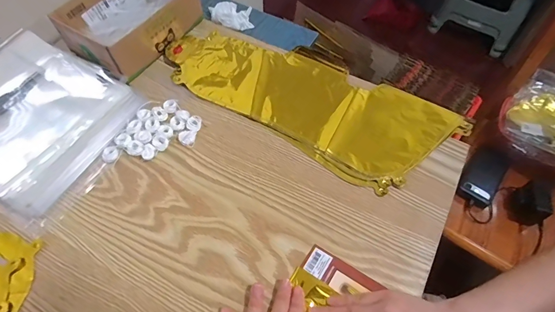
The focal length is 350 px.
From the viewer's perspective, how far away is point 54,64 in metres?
0.520

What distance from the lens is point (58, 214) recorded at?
41.4 centimetres

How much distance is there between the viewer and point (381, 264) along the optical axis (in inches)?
15.24

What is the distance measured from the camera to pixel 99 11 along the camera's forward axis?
1.821 feet

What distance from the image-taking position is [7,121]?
18.39 inches

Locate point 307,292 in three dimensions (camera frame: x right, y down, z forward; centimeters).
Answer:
(3.2, 14.5, 36.9)

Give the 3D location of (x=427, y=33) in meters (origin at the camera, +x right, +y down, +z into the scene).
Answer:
(0.823, -0.672, 1.899)

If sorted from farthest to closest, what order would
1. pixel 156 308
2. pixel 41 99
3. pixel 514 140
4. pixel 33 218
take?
pixel 514 140
pixel 41 99
pixel 33 218
pixel 156 308

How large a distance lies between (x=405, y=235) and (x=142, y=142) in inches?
13.87

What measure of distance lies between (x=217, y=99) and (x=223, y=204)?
0.163m

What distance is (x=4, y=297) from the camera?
1.202ft

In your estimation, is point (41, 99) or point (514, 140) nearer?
point (41, 99)

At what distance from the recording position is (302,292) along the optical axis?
0.365 meters

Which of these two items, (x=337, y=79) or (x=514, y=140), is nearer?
(x=337, y=79)

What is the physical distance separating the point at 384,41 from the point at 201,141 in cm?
191.9

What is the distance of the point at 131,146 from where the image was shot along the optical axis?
0.456m

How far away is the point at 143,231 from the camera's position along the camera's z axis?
1.328 ft

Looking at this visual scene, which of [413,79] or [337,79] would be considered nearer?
[337,79]

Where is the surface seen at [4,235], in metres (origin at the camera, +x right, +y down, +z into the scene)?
(-0.315, 0.092, 0.400)

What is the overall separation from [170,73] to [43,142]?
0.194 metres

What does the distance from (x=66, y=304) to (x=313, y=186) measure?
0.988ft

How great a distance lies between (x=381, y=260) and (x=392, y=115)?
0.209m

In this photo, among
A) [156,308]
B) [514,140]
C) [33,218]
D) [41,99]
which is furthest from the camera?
[514,140]
